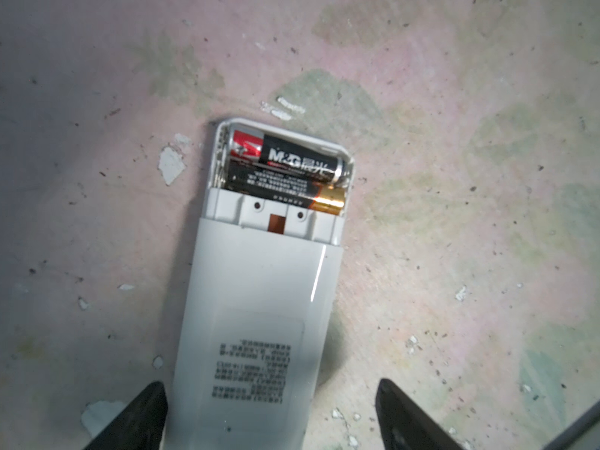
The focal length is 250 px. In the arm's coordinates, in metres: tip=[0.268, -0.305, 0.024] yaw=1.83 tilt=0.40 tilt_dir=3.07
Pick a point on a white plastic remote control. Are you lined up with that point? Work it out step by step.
White plastic remote control: pixel (256, 311)
Where the gripper would land: (265, 392)
Error right in the image ≈ -0.004 m
Error up in the image ≈ 0.029 m
Image right, in the arm's axes = (cos(yaw), sin(yaw)) = (cos(1.83), sin(1.83)) = (-0.256, 0.967)
Image up, in the arm's axes = (-sin(yaw), cos(yaw)) = (-0.967, -0.256)
Move = error right × image right + error up × image up = -0.004 × (-0.256, 0.967) + 0.029 × (-0.967, -0.256) = (-0.027, -0.011) m
Target = tip + move = (0.268, -0.305) + (-0.027, -0.011) = (0.241, -0.316) m
Distance to move = √((-0.027)² + (-0.011)²) = 0.029 m
Lined up (within 0.02 m)? 0.029 ≥ 0.02, so no
